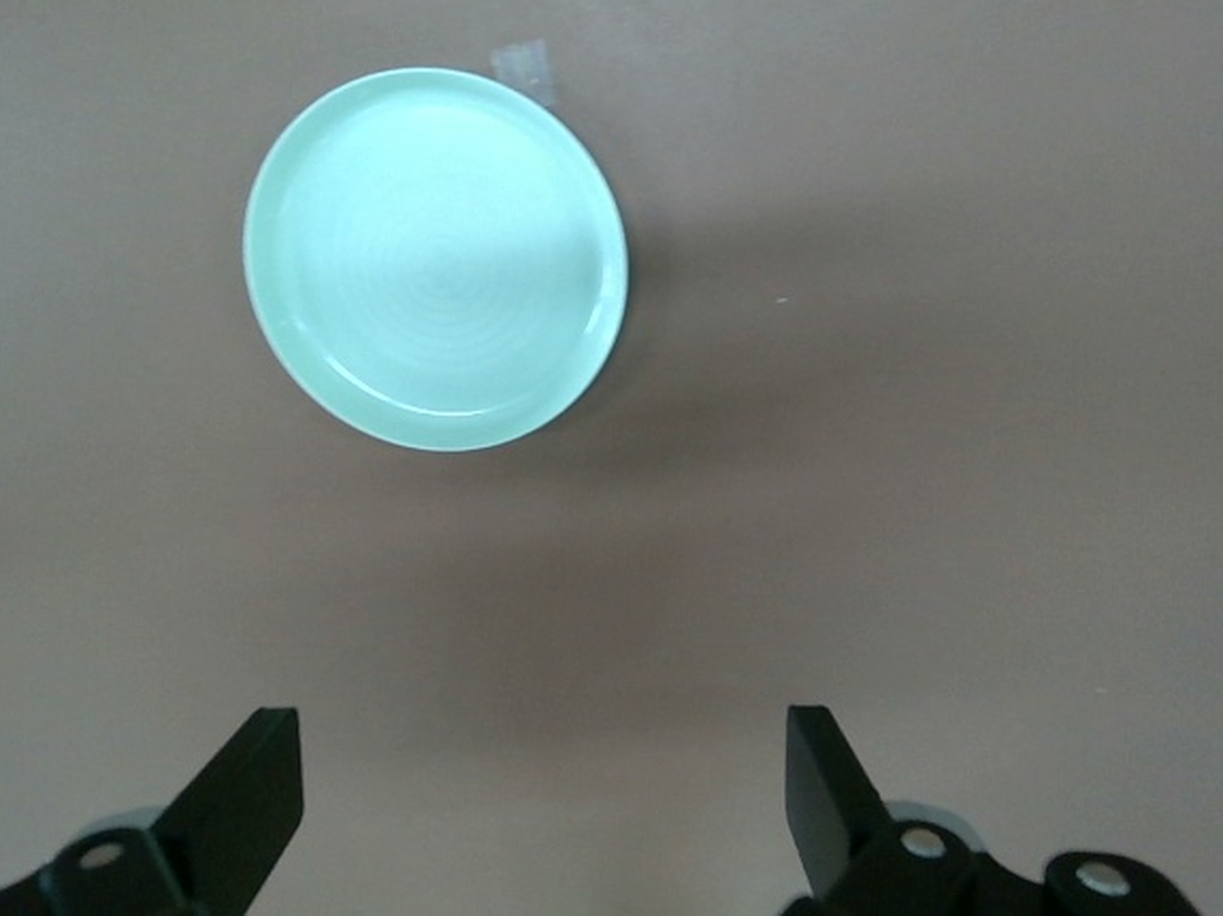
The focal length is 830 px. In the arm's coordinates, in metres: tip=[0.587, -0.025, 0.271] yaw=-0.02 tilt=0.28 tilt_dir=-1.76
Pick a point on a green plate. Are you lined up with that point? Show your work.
Green plate: at (435, 256)
Spot straight below the gripper: (599, 352)
Error right in the image ≈ -0.081 m
Error up in the image ≈ 0.044 m
Image right, in the arm's axes = (cos(yaw), sin(yaw)) = (cos(-0.02), sin(-0.02)) = (1.000, -0.020)
Image up, in the arm's axes = (-sin(yaw), cos(yaw)) = (0.020, 1.000)
Move = error right * image right + error up * image up = -0.081 * (1.000, -0.020) + 0.044 * (0.020, 1.000) = (-0.080, 0.046) m
Goal = tip + move = (0.587, -0.025) + (-0.080, 0.046) = (0.507, 0.021) m
Length of the move = sqrt((-0.080)^2 + 0.046^2) = 0.092 m
Lined up (within 0.02 m)? 0.092 >= 0.02, so no
